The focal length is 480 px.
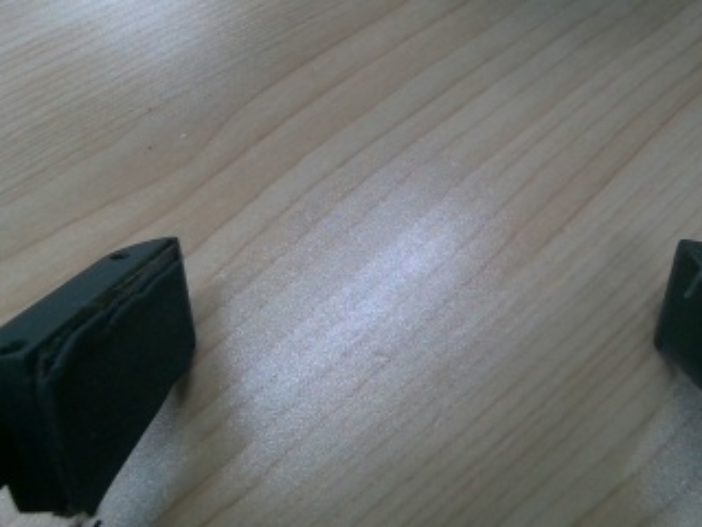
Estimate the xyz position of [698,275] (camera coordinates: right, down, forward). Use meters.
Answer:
(0.055, 0.002, 0.070)

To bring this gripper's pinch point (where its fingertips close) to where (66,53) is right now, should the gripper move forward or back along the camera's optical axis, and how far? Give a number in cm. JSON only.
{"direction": "forward", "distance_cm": 2.1}

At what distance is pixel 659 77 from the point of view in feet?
0.386

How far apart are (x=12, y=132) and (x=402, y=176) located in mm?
95

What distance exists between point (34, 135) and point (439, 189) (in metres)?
0.098

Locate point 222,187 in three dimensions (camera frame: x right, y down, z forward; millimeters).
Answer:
(-29, -17, 113)

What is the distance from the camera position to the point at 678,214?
4.03 inches

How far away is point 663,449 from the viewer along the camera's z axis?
0.277 ft

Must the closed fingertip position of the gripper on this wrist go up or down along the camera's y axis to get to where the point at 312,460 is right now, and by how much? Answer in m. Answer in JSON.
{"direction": "down", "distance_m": 0.034}

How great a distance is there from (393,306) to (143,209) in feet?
0.199

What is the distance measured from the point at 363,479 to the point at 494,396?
0.096 feet

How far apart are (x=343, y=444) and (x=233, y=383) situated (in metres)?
0.025

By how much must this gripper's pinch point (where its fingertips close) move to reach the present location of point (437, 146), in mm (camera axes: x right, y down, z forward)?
(1, -30, 3)

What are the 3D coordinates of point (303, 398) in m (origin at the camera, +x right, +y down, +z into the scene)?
(-0.009, 0.026, 0.093)

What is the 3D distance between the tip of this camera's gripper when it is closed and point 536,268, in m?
0.022

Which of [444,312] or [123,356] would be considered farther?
[444,312]

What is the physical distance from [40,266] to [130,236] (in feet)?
0.063

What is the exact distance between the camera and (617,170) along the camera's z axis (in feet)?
0.353

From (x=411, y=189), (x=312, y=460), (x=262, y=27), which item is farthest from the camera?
(x=262, y=27)

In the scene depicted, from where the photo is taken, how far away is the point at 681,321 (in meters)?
0.076

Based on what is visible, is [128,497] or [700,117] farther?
[700,117]

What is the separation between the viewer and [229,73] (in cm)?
12.6

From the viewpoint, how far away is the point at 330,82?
123mm

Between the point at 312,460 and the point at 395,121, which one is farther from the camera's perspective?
the point at 395,121

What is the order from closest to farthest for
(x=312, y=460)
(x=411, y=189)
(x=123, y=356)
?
(x=123, y=356)
(x=312, y=460)
(x=411, y=189)

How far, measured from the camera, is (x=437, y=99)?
11.9 cm

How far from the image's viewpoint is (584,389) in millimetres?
90
